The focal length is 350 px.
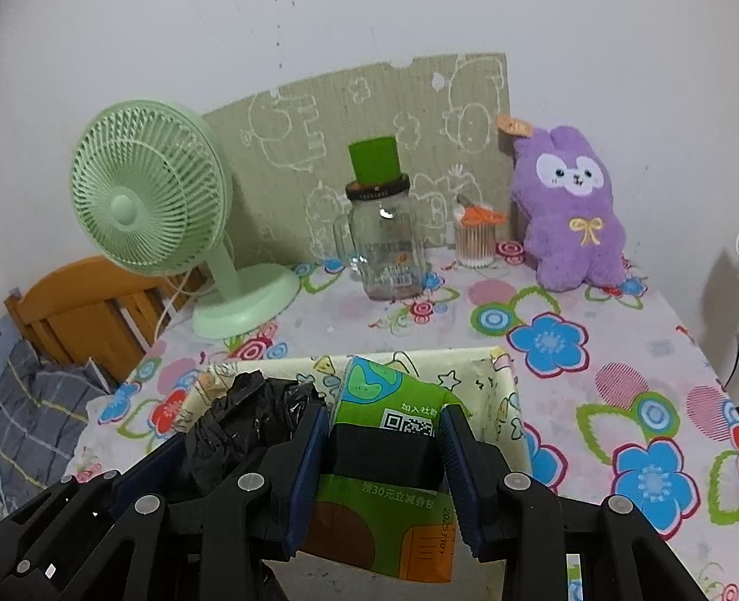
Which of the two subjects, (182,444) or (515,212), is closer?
(182,444)

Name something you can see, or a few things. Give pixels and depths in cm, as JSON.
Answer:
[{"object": "green tissue pack", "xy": [386, 466], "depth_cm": 10.1}, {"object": "fabric bin", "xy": [506, 392], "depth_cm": 16.0}, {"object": "tabletop", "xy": [643, 369], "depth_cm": 25.0}]

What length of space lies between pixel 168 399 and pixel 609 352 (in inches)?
18.92

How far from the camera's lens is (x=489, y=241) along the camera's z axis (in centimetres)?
43.6

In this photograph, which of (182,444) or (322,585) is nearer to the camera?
(182,444)

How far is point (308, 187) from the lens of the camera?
51.2cm

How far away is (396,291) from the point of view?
414 millimetres

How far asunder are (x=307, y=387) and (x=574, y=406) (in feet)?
0.726

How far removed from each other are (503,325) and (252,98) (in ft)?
1.509

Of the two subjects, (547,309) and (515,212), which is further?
(515,212)

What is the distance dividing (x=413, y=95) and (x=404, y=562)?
0.492 meters

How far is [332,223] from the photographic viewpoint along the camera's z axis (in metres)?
0.541

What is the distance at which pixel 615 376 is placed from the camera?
0.254 metres

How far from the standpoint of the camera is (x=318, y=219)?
0.541m

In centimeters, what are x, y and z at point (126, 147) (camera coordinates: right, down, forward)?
(-24.3, -15.7, 26.6)

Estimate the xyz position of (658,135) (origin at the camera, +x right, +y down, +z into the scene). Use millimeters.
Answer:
(443, -271, 365)

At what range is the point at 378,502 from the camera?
0.096 m

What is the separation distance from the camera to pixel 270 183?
0.515 meters
